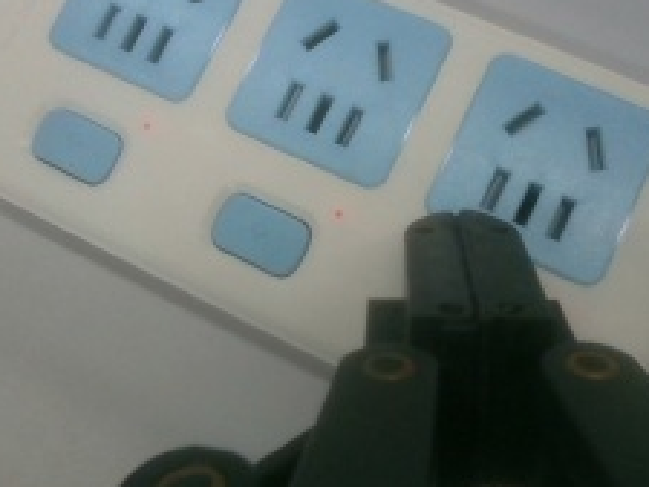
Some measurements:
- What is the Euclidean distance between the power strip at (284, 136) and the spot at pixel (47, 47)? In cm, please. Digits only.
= 5.3
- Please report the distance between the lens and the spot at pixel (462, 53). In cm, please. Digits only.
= 11.3
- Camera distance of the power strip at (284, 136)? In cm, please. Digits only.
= 11.8
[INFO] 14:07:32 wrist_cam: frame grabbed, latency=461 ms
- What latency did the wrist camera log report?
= 461 ms
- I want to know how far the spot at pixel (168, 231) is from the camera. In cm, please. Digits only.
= 12.1
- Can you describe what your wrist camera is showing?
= A white power strip with light blue socket panels and blue buttons lies diagonally across a plain pale grey surface. Small red lights are visible near two of the buttons. My dark gripper reaches in from the bottom of the view and covers part of the strip.
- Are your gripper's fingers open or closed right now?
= The gripper's two fingers are closed together.
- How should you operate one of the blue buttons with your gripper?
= Press gently with the fingertips, avoiding the socket slots.
